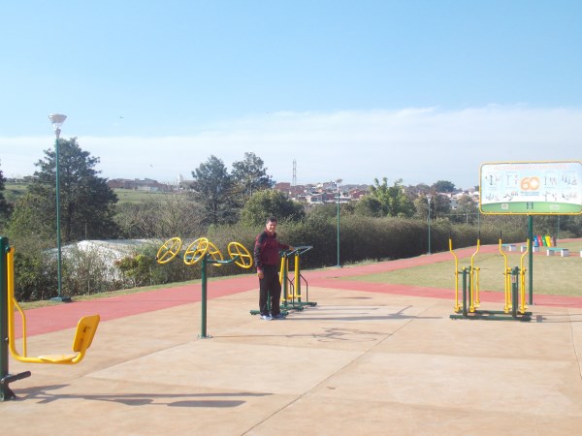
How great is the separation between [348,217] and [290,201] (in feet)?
23.1

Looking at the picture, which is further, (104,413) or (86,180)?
(86,180)

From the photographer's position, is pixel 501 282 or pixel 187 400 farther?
pixel 501 282

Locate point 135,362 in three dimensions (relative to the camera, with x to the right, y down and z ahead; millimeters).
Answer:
(-1928, 1795, 7980)

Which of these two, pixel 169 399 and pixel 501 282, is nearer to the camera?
pixel 169 399

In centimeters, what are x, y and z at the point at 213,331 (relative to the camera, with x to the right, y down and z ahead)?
(-123, 182, 1031)

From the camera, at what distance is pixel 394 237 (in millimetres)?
43531

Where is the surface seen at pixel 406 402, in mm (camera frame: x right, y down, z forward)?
(1115, 1777, 6199)

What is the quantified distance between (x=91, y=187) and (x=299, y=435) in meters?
40.4

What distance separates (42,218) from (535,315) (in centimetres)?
3437

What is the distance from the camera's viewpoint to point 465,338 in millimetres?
9641

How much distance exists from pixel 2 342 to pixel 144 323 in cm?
511

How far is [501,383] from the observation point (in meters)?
6.95

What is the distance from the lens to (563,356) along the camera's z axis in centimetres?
839

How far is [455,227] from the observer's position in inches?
2117

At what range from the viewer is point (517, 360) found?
26.6 ft

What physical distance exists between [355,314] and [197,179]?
149 ft

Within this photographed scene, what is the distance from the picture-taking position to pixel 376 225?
41438 millimetres

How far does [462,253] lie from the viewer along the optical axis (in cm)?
3916

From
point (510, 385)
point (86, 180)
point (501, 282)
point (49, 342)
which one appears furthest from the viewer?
point (86, 180)

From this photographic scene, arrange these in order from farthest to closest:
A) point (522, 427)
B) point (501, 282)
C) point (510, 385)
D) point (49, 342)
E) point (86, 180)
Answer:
point (86, 180) > point (501, 282) > point (49, 342) > point (510, 385) > point (522, 427)

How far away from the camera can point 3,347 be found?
6.19m

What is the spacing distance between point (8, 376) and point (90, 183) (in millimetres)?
38777
